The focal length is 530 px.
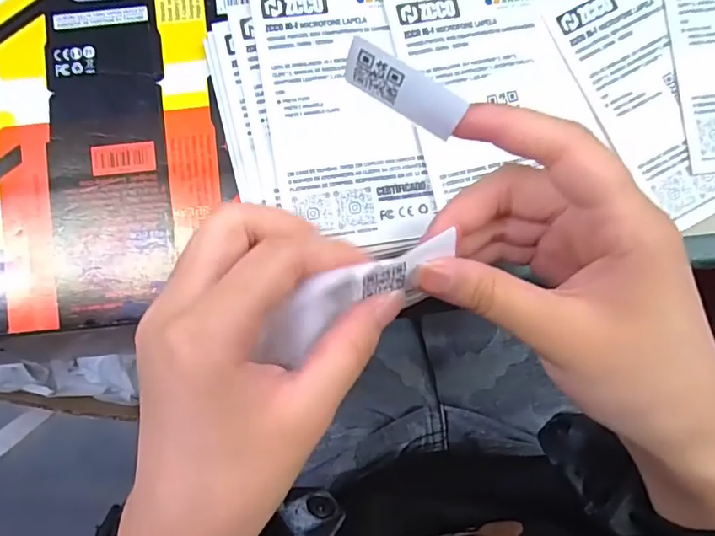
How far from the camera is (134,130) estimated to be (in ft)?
0.828

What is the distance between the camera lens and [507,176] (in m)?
0.182

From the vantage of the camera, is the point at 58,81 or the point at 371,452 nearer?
the point at 58,81

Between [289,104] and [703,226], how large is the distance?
0.646 ft

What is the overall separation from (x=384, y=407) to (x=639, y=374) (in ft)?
0.843

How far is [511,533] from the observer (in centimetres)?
24.3

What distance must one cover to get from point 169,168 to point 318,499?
16.4 centimetres

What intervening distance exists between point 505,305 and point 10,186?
23.2 centimetres

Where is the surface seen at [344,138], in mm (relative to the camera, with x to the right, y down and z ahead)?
(-6, -56, 231)

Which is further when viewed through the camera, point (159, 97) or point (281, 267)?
point (159, 97)

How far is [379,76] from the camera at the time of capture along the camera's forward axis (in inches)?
6.35

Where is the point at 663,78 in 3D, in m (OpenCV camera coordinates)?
(0.141, -0.087, 0.255)

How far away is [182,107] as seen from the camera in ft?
0.831

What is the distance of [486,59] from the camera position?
0.799 ft

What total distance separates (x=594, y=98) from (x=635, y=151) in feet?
0.101

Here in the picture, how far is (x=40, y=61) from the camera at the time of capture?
0.824 feet

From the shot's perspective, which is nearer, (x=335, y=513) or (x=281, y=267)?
(x=281, y=267)

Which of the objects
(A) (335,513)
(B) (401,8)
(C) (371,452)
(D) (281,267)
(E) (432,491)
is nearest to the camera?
(D) (281,267)

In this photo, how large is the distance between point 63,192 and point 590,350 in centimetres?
23.6

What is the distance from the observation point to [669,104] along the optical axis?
25.5 cm

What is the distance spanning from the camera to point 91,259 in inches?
9.73

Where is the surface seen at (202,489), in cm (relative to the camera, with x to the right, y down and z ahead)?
(-4.5, 6.4, 15.0)

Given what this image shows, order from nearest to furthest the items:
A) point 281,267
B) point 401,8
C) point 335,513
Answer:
point 281,267 < point 335,513 < point 401,8
